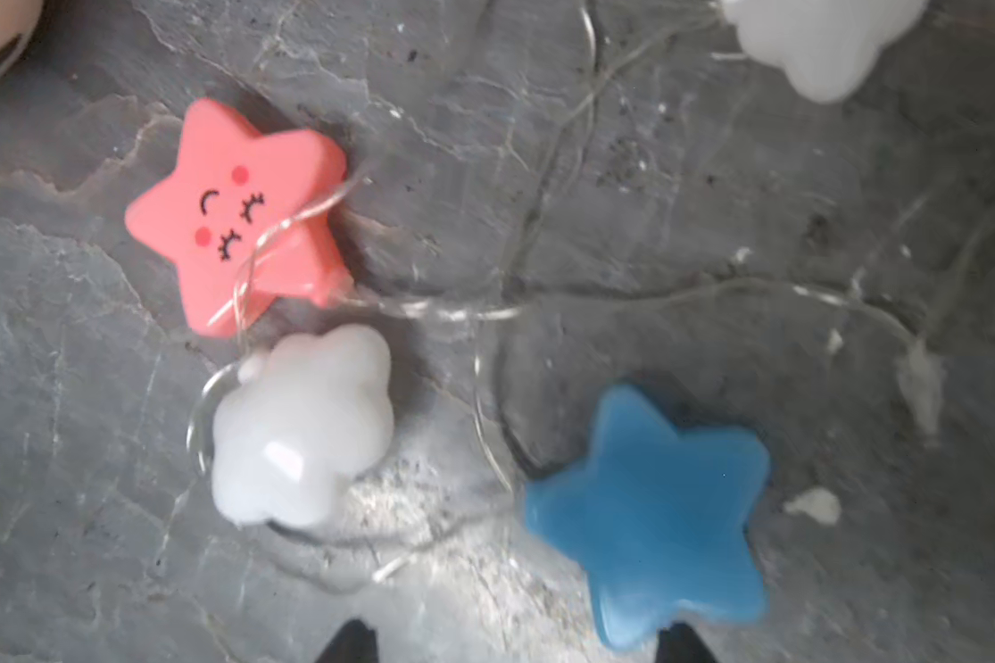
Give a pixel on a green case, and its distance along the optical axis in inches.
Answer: This photo doesn't show any green case.
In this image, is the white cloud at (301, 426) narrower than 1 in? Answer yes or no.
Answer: no
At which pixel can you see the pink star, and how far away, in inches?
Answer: (243, 217), 6 in
